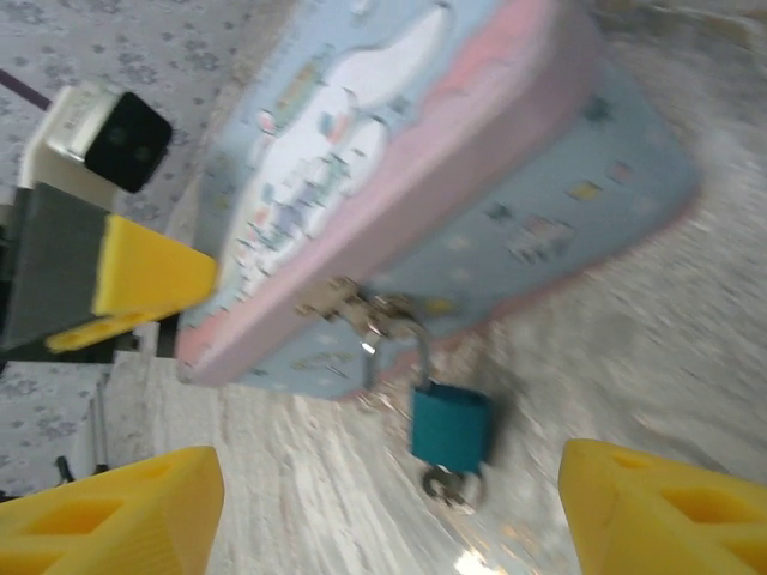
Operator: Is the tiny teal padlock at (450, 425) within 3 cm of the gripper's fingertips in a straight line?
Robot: No
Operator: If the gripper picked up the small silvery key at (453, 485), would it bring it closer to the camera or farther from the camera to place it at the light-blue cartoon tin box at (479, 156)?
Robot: Closer
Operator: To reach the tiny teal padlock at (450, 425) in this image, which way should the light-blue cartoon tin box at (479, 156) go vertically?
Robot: Down
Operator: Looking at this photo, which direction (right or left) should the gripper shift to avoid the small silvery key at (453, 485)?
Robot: Left
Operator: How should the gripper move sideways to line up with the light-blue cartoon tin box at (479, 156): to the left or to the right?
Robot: Right
